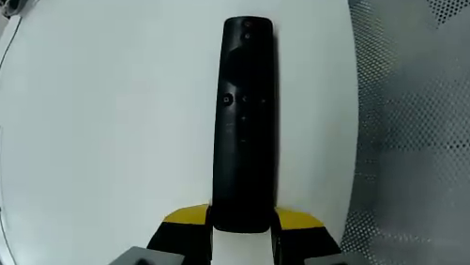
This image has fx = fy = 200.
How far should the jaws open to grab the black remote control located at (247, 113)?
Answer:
I'd say 3.5 cm.
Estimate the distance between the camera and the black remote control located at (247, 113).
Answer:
The black remote control located at (247, 113) sits about 11.4 cm away.
